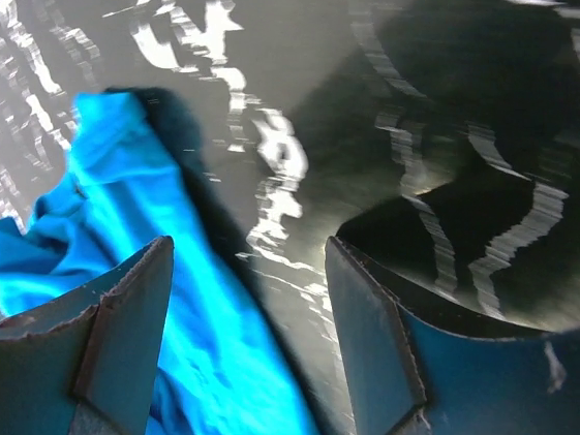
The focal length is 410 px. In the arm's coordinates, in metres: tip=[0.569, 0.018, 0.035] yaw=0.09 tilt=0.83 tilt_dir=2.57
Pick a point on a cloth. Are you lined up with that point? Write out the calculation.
Cloth: pixel (224, 382)
Where the gripper would land if it went straight down: (284, 224)
Gap right in the picture ≈ -0.033 m
Gap up in the picture ≈ -0.105 m
Picture right, in the arm's axes = (cos(yaw), sin(yaw)) = (cos(0.09), sin(0.09)) = (0.996, 0.090)
Picture up, in the arm's axes = (-sin(yaw), cos(yaw)) = (-0.090, 0.996)
Move = gap right · picture right + gap up · picture up = -0.033 · (0.996, 0.090) + (-0.105) · (-0.090, 0.996) = (-0.023, -0.108) m
New position = tip + move = (0.569, 0.018) + (-0.023, -0.108) = (0.546, -0.090) m
Distance to move = √((-0.023)² + (-0.108)²) = 0.110 m
Lined up (within 0.02 m)? 0.110 ≥ 0.02, so no
